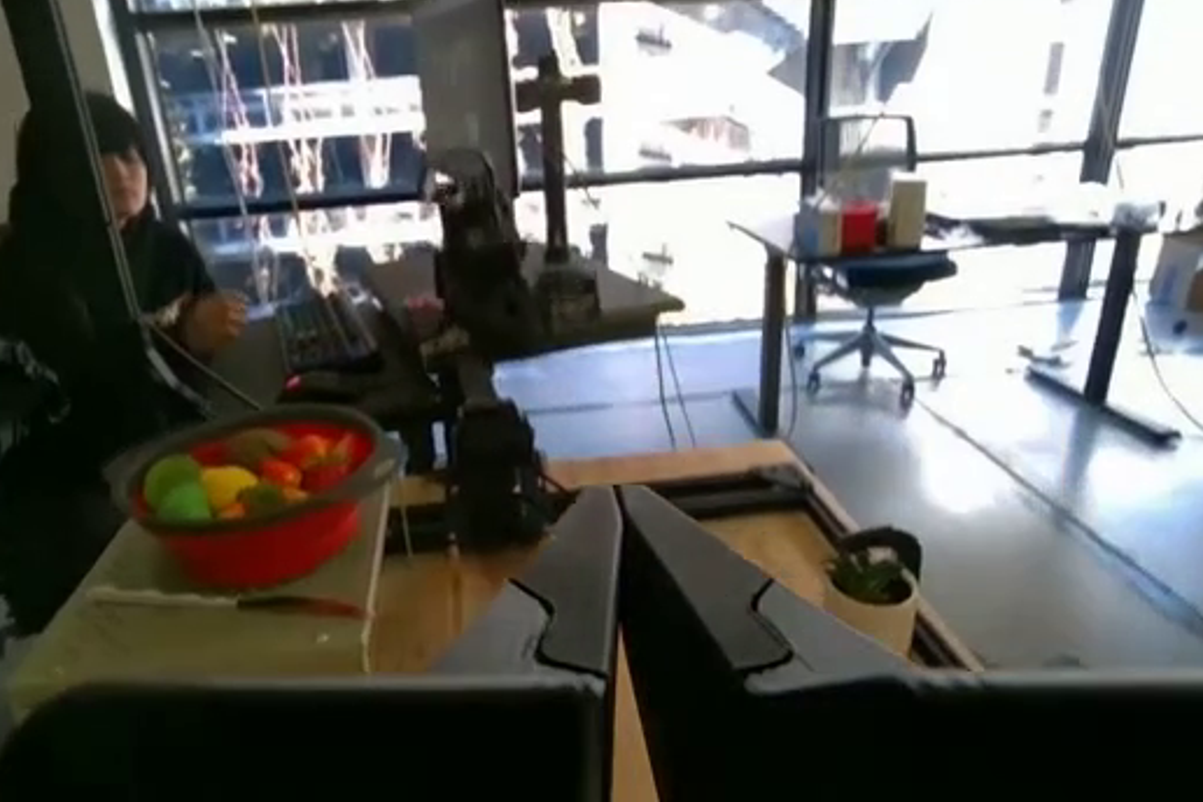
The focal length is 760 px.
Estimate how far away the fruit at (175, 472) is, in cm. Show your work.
Real size ~ 4.3 cm
Edges: (143, 493), (194, 460)
Size in pixels = sqrt((194 - 143)**2 + (493 - 460)**2) = 61 px
Depth = focal length * real size / size in pixels = 760 * 4.3 / 61 = 53.6 cm
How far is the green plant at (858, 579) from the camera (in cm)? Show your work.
Real size ~ 6.4 cm
Edges: (831, 579), (905, 579)
Size in pixels = 905 - 831 = 74 px
Depth = focal length * real size / size in pixels = 760 * 6.4 / 74 = 65.7 cm
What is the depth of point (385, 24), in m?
3.509
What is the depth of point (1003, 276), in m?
4.136
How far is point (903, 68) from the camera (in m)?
3.916
